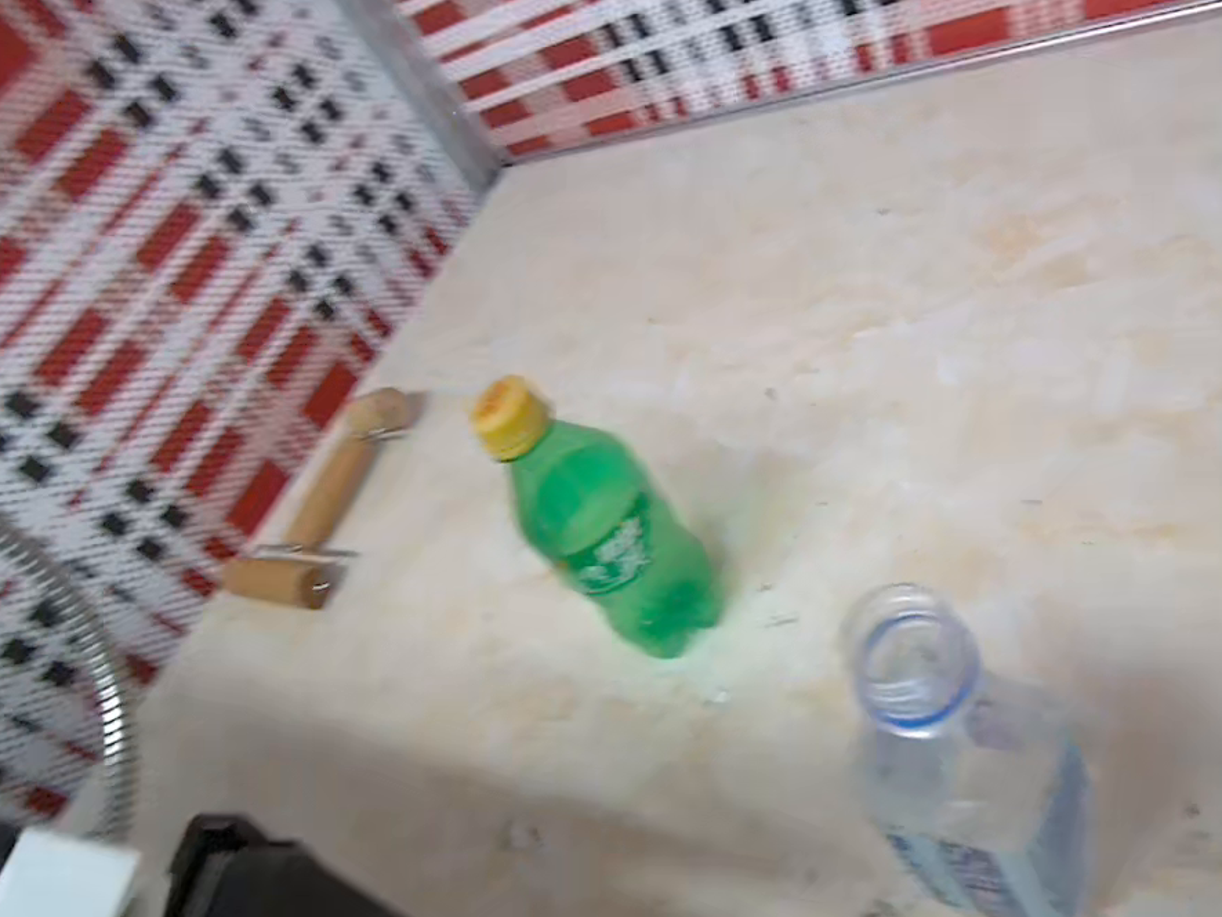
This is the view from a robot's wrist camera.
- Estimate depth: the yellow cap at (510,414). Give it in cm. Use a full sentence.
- In this image, the depth of the yellow cap at (510,414) is roughly 37.6 cm.
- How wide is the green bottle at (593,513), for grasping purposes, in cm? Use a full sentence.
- The physical width of the green bottle at (593,513) comes out to 5.7 cm.
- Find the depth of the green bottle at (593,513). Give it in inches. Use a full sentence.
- The range from the camera to the green bottle at (593,513) is 15.8 in.
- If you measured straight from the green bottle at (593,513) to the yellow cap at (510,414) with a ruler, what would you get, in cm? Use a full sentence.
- Taking depth into account, the green bottle at (593,513) and the yellow cap at (510,414) are 5.5 cm apart.
